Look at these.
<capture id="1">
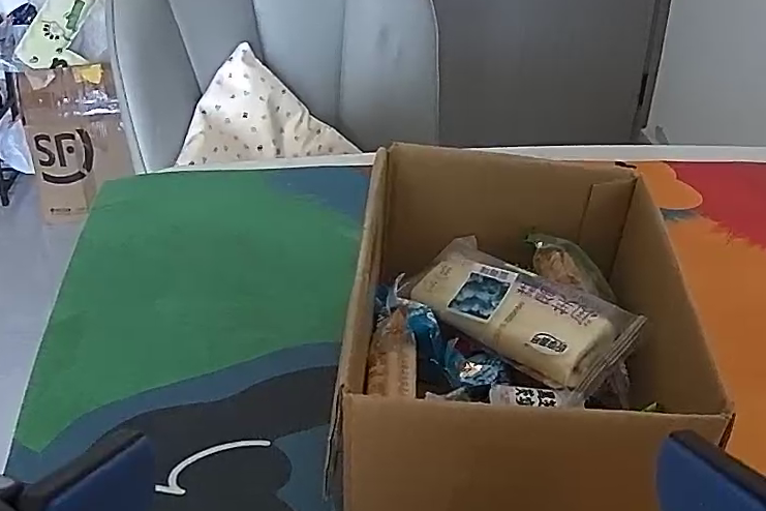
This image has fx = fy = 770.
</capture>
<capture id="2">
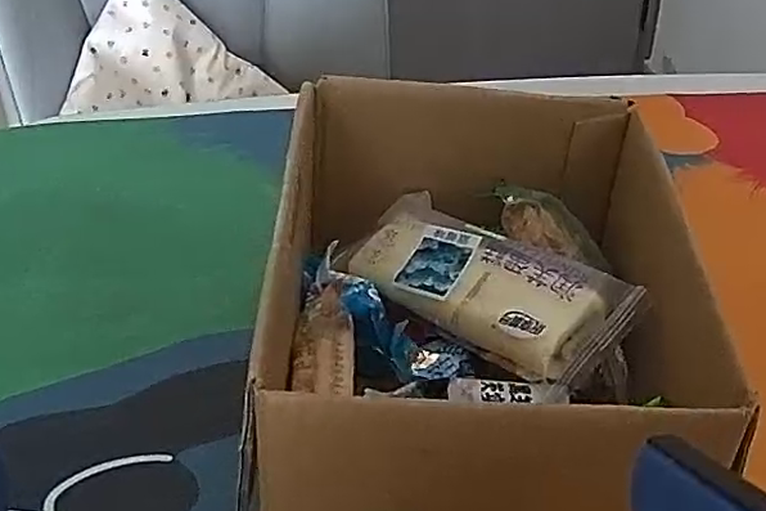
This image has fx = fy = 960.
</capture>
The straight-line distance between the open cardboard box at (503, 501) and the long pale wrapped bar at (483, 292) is 105 mm.
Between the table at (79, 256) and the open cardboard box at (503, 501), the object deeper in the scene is the table.
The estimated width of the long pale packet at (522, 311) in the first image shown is 45 mm.
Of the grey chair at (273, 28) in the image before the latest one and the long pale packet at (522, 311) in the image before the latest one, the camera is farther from the grey chair.
